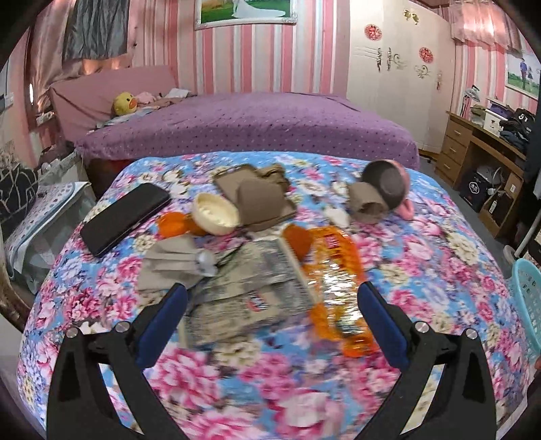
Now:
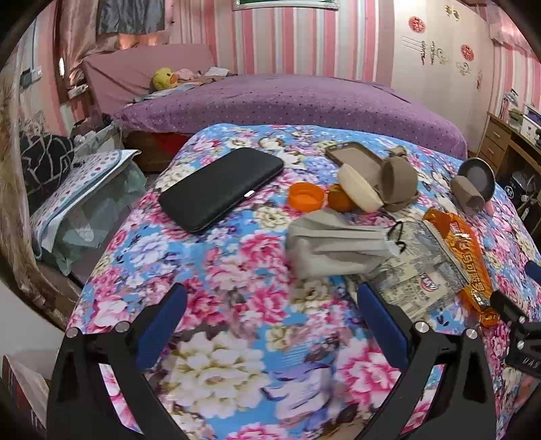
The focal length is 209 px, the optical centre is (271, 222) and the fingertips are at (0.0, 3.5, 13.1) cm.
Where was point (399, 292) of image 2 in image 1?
[218, 308]
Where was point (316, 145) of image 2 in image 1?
[210, 172]
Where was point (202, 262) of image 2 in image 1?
[95, 277]
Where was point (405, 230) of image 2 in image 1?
[253, 250]
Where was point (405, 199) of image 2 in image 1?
[269, 218]
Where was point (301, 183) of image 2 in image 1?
[173, 212]
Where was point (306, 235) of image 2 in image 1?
[150, 258]
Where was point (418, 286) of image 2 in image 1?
[243, 304]
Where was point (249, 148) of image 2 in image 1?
[149, 183]
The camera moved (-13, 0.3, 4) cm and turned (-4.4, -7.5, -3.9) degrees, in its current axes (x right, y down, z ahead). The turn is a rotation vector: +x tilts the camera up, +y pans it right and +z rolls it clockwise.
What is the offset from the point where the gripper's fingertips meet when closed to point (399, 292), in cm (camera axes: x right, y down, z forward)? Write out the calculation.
Same point in image 1: (218, 308)
Lens distortion: too large to triangulate
Estimated depth ≈ 13.7 cm
Right of the camera ≈ 10.3 cm
Down from the camera ≈ 5.6 cm
From the fingertips = (right, down, depth) - fingertips = (10.3, 5.6, 13.7) - (0.0, 3.5, 13.1) = (10.3, 2.1, 0.6) cm
Would the fingertips close on that exact spot? no
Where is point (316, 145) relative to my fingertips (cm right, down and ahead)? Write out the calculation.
Same point in image 1: (210, 172)
Lens distortion: too large to triangulate
Estimated depth ≈ 32.0 cm
Right of the camera ≈ 7.5 cm
Down from the camera ≈ -12.7 cm
From the fingertips = (right, down, depth) - fingertips = (7.5, -12.7, 32.0) - (0.0, 3.5, 13.1) = (7.5, -16.2, 18.9) cm
Would the fingertips close on that exact spot? no
